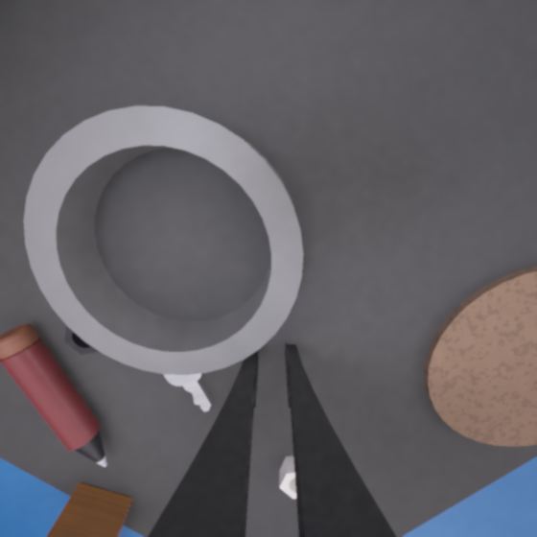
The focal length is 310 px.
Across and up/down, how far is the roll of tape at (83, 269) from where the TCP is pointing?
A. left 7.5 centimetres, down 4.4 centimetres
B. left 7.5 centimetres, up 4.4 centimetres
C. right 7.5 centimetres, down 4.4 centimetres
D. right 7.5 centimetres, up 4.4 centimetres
B
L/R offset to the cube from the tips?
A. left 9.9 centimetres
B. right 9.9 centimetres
A
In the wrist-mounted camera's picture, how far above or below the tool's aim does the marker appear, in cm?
Down 1.6 centimetres.
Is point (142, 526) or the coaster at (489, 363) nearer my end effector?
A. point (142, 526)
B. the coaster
B
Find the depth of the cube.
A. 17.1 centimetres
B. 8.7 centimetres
A
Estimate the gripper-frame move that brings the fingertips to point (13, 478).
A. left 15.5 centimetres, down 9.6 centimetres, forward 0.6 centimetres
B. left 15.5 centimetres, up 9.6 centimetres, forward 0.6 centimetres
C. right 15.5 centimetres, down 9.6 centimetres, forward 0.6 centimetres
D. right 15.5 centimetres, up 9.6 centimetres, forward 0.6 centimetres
A
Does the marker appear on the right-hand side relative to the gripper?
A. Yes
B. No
B
